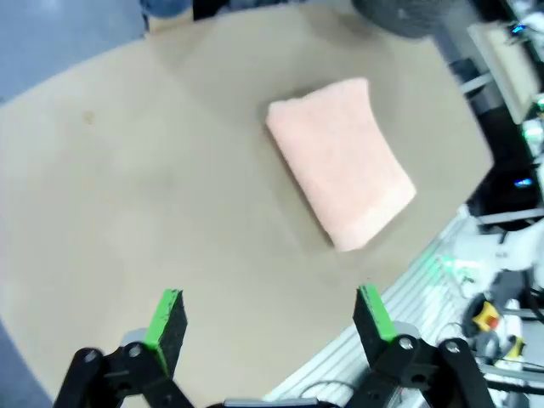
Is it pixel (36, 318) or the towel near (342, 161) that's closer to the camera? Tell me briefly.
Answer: Of pixel (36, 318) and the towel near (342, 161), the shallower in depth is pixel (36, 318).
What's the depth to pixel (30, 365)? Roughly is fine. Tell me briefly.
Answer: Along the camera's viewing axis, pixel (30, 365) is 29 centimeters out.
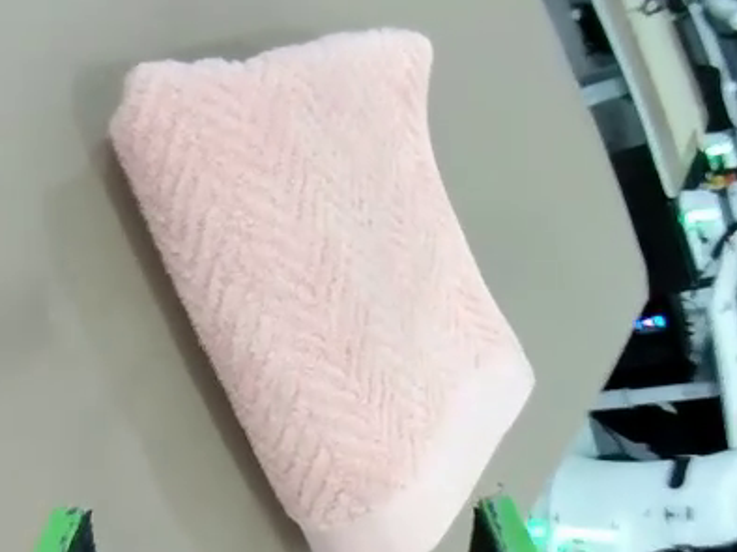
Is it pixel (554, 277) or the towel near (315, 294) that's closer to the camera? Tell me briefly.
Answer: Of pixel (554, 277) and the towel near (315, 294), the shallower in depth is the towel near (315, 294).
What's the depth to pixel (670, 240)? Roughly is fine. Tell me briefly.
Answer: Along the camera's viewing axis, pixel (670, 240) is 163 centimeters out.
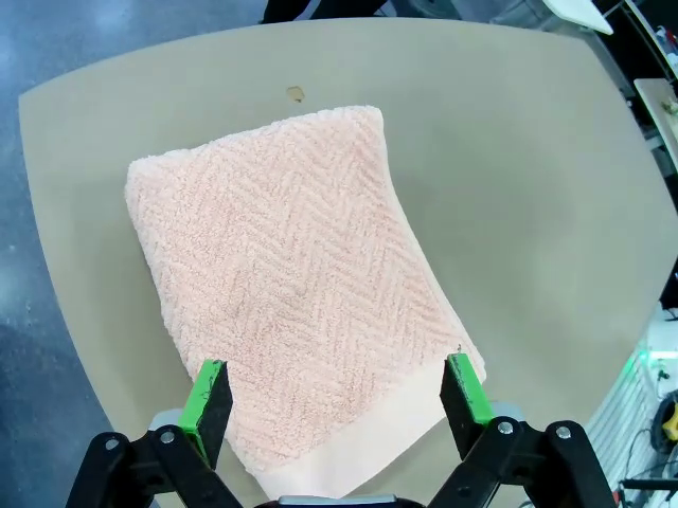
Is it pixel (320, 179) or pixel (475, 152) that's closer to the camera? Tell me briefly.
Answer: Of pixel (320, 179) and pixel (475, 152), the shallower in depth is pixel (320, 179).
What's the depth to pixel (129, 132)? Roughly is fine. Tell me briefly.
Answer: Along the camera's viewing axis, pixel (129, 132) is 28 centimeters out.
